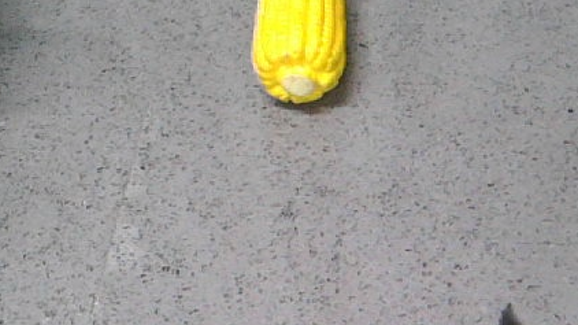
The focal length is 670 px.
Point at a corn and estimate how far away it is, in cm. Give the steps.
Pixel: (299, 45)
Opposite edges: (258, 0), (344, 0)
Size in the image = 344 - 258 = 86 px
Real size ≈ 4.9 cm
Depth = focal length * real size / size in the image = 670 * 4.9 / 86 = 38.2 cm
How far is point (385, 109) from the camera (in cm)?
38.1
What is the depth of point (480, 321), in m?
0.298
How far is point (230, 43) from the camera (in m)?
0.420
